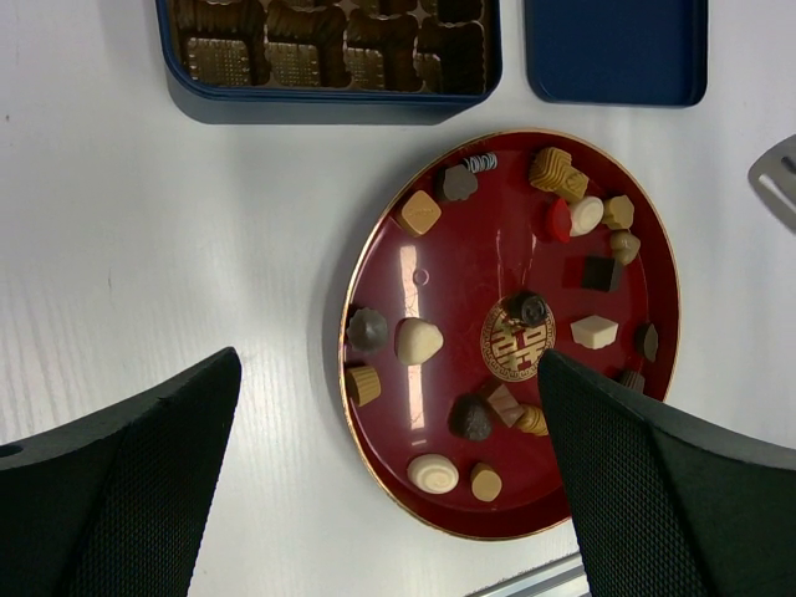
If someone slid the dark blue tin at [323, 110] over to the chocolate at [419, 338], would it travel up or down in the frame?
Down.
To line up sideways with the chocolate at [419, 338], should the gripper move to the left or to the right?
Right.
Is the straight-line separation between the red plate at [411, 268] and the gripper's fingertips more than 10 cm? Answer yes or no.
Yes.
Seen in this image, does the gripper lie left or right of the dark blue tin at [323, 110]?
Right.
